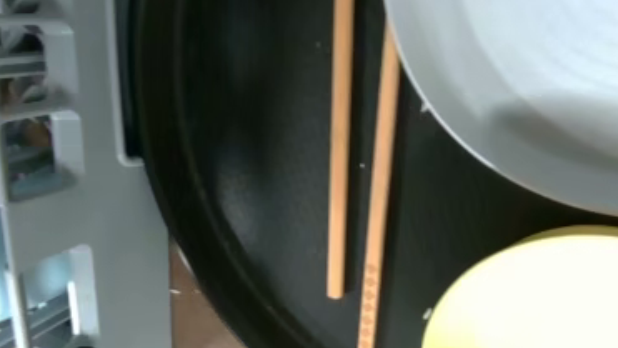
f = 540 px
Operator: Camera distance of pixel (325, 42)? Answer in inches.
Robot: 9.7
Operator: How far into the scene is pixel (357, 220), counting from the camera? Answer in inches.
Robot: 10.4
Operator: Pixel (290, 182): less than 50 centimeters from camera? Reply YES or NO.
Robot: YES
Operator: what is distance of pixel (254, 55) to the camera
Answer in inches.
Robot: 10.4
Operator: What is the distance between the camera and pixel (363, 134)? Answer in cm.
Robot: 25.0
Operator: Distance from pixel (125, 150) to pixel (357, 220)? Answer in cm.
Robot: 12.7
